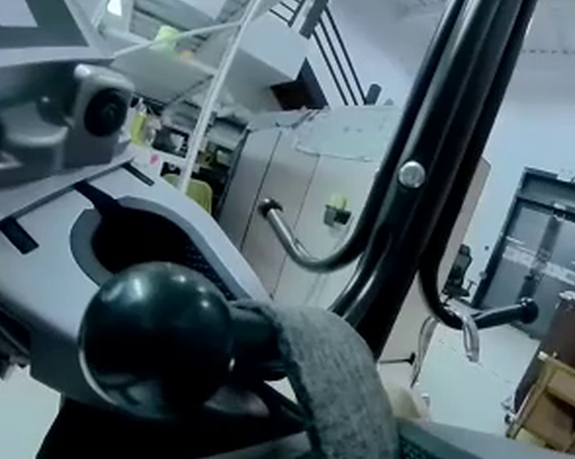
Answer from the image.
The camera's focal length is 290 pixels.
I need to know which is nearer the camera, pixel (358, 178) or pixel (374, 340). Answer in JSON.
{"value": "pixel (374, 340)"}
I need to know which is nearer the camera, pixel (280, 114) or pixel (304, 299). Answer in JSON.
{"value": "pixel (304, 299)"}
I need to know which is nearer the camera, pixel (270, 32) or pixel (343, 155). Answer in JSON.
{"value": "pixel (343, 155)"}
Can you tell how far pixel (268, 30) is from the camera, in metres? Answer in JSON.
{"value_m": 3.39}
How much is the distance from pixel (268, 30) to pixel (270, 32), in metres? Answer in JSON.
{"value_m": 0.03}
